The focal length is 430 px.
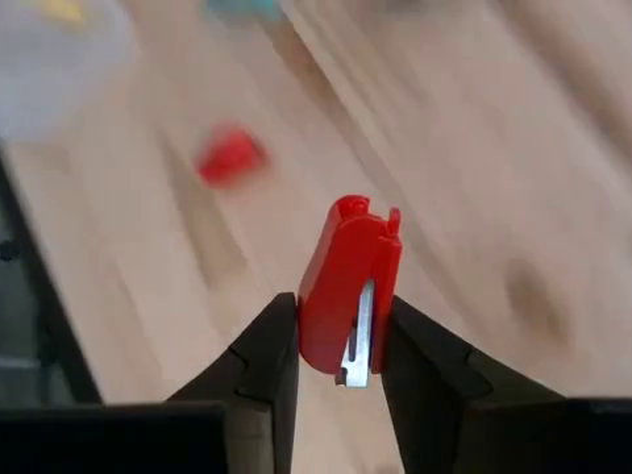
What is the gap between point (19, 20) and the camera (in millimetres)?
320

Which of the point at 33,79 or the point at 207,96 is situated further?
the point at 33,79

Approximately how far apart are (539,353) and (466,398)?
0.168 metres

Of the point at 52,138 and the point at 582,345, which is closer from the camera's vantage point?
the point at 582,345

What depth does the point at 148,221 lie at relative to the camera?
0.271 meters

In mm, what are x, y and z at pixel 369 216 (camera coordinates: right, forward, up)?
(11, 91, 4)

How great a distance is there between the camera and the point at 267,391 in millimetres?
62

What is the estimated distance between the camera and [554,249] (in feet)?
0.670

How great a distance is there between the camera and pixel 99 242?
0.281 metres

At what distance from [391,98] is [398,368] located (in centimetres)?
18.0

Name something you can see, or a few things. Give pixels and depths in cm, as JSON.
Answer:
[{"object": "small red stapler", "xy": [346, 290], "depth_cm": 9.4}]

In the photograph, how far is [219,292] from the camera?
25.3 centimetres

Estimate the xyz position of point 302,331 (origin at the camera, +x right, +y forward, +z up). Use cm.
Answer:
(-0.3, 9.9, -2.2)

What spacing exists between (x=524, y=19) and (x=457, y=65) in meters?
0.038

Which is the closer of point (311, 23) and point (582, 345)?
point (582, 345)

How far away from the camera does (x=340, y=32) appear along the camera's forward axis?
0.800ft

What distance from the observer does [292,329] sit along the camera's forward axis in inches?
3.32

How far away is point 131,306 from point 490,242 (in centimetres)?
21.7
